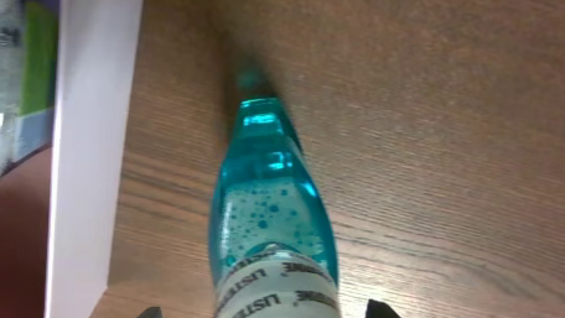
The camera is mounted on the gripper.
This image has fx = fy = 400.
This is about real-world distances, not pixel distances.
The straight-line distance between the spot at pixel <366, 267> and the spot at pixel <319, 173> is 0.074 metres.
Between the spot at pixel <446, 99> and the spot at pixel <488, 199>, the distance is 0.071 metres.
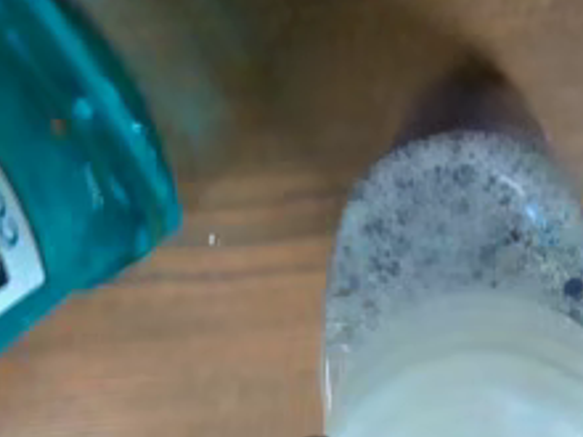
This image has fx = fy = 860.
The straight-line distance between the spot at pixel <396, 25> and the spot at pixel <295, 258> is 0.068 metres.
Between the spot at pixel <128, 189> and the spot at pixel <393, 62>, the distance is 0.071 metres.
